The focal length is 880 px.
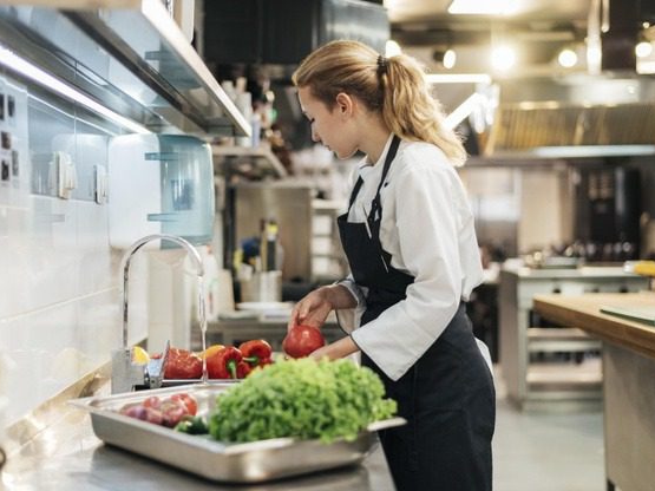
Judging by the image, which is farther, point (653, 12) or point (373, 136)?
point (653, 12)

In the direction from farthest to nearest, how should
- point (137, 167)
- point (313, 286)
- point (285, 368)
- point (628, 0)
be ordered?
point (313, 286)
point (628, 0)
point (137, 167)
point (285, 368)

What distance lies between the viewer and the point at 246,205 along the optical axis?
23.3ft

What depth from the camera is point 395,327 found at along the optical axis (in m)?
1.86

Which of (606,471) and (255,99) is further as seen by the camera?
(255,99)

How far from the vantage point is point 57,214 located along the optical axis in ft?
6.82

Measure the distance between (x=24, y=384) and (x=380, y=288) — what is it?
856 mm

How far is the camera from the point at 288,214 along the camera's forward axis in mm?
7294

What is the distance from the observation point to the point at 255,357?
7.90ft

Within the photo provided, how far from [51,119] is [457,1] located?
3.37m

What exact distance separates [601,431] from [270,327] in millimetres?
3040

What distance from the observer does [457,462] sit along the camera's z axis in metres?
2.04

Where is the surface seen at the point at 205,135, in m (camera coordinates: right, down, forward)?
(-0.46, -0.42, 3.36)

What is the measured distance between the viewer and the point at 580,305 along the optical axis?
423cm

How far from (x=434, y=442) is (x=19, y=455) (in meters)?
0.91

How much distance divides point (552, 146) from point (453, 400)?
6309mm

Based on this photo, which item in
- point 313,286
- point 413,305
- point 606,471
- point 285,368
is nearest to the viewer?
point 285,368

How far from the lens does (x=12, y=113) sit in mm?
1773

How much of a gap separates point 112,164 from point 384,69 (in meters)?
0.90

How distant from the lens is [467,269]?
82.8 inches

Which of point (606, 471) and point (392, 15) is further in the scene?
point (392, 15)

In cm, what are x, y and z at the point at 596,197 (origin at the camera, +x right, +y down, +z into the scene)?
(391, -69, 1282)

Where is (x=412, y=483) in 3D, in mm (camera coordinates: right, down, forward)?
(197, 552, 2048)
